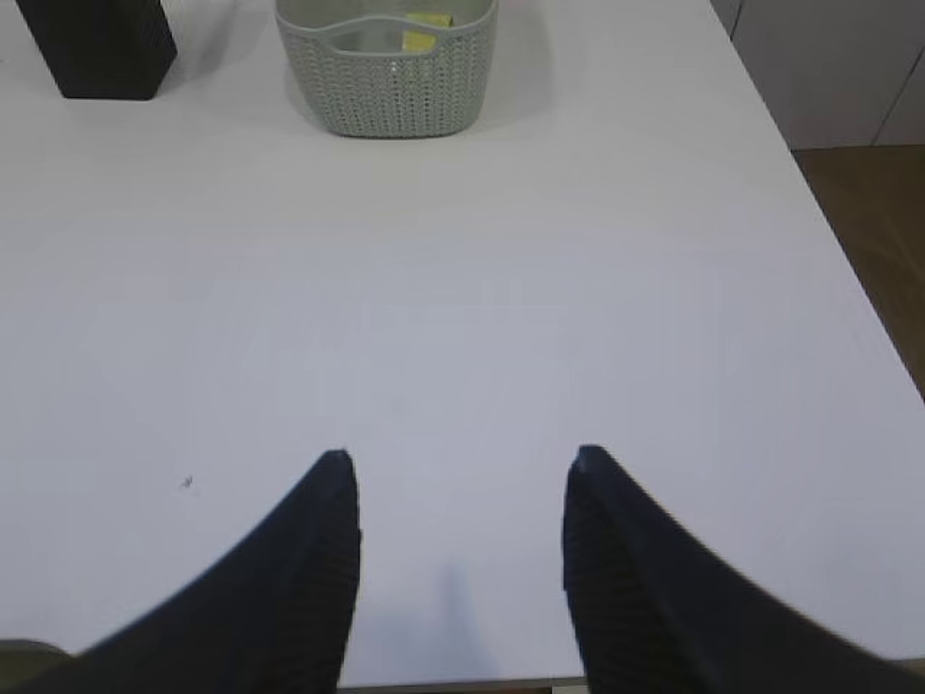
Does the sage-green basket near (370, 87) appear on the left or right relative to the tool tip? I'd say left.
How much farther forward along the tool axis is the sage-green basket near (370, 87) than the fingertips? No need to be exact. Around 0.41 meters to go.
